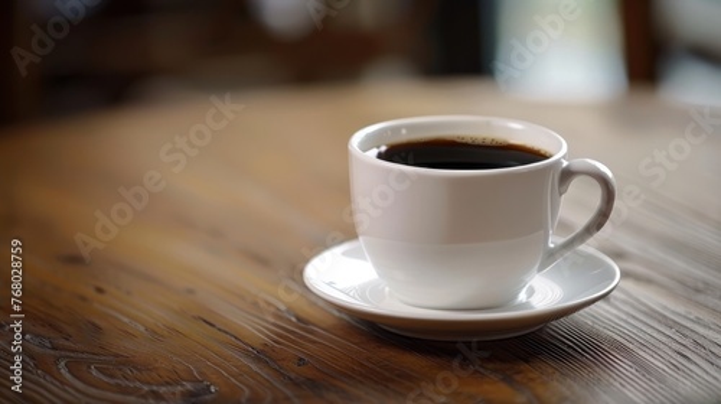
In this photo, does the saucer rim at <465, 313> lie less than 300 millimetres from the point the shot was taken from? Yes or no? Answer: no
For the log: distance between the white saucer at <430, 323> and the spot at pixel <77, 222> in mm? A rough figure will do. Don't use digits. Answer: two hundred sixty-eight millimetres
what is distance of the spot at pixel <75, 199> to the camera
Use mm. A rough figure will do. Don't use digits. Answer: eight hundred ninety-two millimetres
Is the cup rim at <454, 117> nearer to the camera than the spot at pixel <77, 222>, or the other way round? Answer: the cup rim at <454, 117>
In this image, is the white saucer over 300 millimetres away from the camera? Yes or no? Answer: yes
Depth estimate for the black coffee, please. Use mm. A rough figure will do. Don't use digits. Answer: seven hundred thirteen millimetres
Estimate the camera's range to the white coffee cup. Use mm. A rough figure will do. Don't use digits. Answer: six hundred sixty-six millimetres
